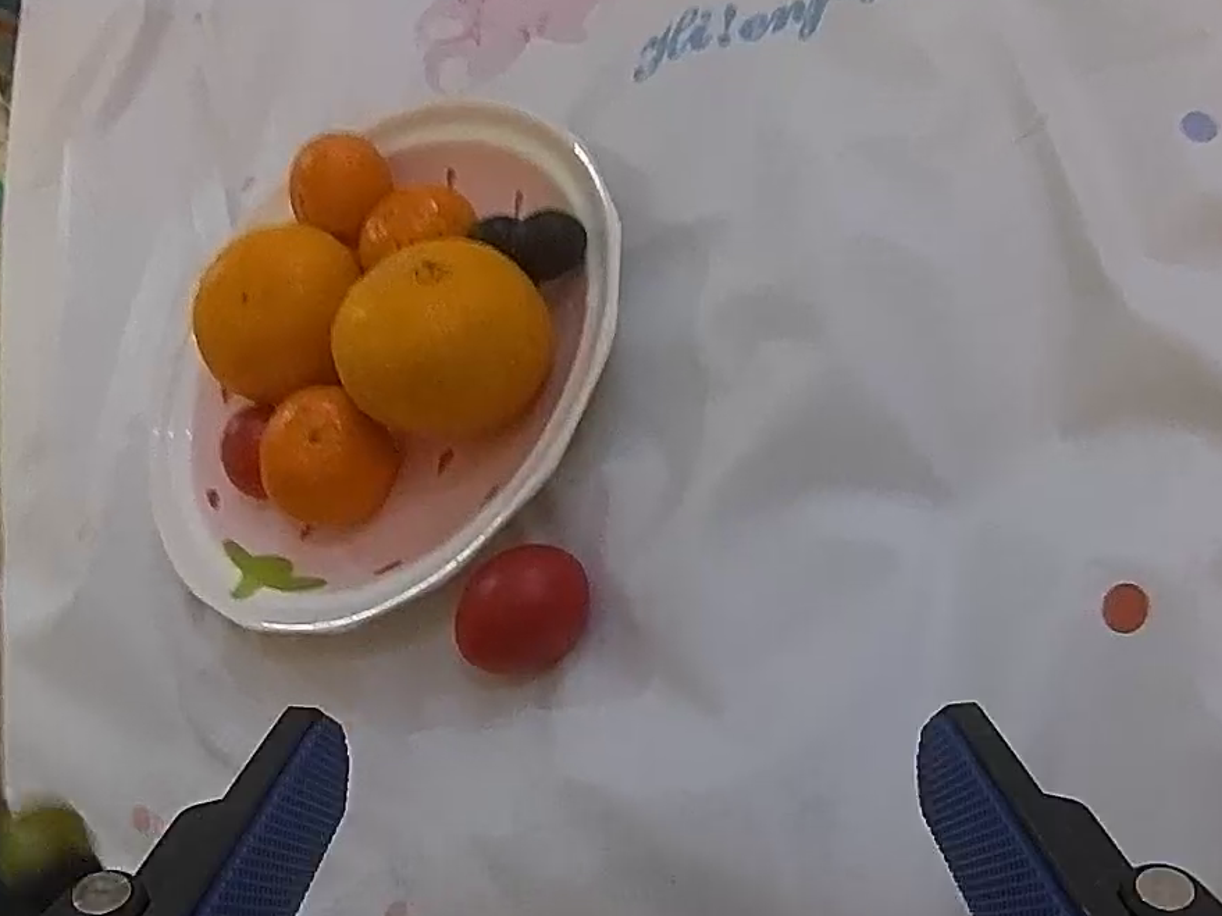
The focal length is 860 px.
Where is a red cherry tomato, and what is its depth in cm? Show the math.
Pixel: (523, 609)
Opposite edges: (456, 610), (588, 610)
Size in pixels = 588 - 456 = 132 px
True size ≈ 3.5 cm
Depth = focal length · true size / size in pixels = 860 · 3.5 / 132 = 22.8 cm
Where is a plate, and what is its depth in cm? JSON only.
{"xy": [267, 571], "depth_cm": 26.3}
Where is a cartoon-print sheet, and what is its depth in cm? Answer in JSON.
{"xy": [1194, 289], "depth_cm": 17.0}
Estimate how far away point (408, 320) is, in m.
0.221
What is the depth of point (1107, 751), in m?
0.149
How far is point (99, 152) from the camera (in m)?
0.386
